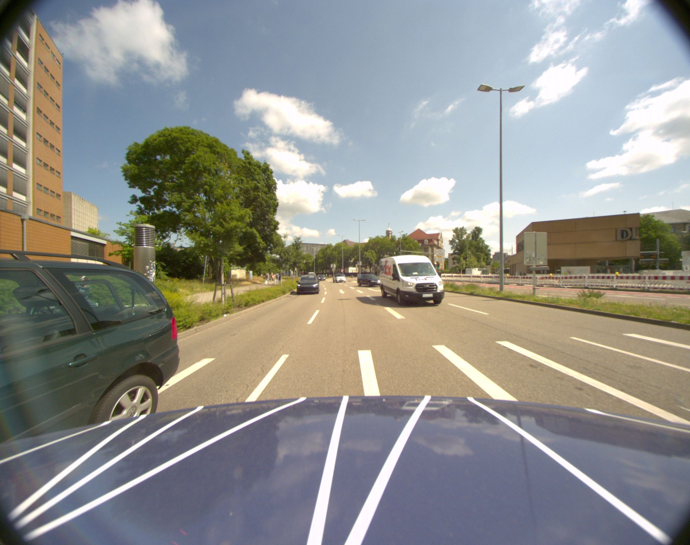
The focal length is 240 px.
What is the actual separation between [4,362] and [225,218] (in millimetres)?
9091

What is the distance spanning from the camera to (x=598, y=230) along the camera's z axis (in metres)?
27.3

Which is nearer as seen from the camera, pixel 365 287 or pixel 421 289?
pixel 421 289

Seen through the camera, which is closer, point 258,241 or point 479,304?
point 479,304

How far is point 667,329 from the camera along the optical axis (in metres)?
5.84

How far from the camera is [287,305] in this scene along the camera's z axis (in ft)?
44.5

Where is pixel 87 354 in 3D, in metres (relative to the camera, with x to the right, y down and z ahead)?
(-2.06, 0.63, 1.93)

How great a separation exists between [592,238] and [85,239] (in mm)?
50430

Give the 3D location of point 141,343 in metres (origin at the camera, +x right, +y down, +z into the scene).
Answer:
(-2.06, 0.69, 2.44)

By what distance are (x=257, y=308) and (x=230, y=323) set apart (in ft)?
10.6

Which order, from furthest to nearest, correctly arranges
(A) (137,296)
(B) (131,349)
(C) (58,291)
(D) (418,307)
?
1. (D) (418,307)
2. (A) (137,296)
3. (B) (131,349)
4. (C) (58,291)

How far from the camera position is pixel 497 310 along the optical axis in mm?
9789

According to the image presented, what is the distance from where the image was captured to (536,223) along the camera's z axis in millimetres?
29925

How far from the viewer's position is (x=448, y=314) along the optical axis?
363 inches

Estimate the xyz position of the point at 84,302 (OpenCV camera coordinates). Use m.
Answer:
(-2.39, 0.25, 2.21)

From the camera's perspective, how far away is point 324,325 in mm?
7982

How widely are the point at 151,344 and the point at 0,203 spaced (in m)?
47.3

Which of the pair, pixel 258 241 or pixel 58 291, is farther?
pixel 258 241

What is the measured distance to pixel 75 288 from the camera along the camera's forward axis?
6.69ft

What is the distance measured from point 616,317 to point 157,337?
1104 centimetres

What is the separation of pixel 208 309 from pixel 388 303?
8.39 meters

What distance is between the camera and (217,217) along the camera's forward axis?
9.84 m

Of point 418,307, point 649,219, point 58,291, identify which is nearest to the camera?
point 58,291
